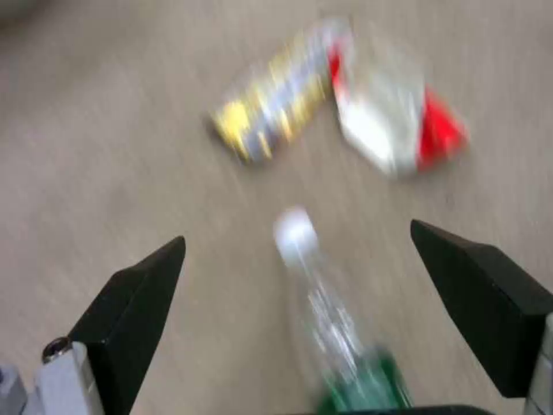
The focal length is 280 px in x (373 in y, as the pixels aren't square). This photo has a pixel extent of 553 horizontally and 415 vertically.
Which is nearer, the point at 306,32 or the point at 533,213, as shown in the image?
the point at 533,213

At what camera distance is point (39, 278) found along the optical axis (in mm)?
223

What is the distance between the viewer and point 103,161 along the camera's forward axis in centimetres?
26.3

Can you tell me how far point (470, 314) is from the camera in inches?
3.56

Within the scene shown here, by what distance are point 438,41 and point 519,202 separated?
164 mm

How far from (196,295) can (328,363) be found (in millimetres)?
107

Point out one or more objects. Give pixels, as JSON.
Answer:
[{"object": "clear bottle", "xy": [339, 339]}]

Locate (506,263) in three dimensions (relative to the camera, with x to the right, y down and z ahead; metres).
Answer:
(0.071, 0.013, 0.087)

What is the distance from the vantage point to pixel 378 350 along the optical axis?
0.680ft

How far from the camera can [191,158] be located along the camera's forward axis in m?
0.266

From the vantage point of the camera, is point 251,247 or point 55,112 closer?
point 251,247

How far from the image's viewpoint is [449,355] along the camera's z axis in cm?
20.7

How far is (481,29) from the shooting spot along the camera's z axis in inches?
13.44

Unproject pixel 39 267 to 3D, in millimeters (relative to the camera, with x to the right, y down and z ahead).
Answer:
(-190, 38, 225)

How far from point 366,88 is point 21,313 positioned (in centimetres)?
32.2

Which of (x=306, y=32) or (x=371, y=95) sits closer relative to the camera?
(x=371, y=95)

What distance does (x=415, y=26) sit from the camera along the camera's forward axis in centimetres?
34.0

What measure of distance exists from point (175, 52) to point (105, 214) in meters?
0.157
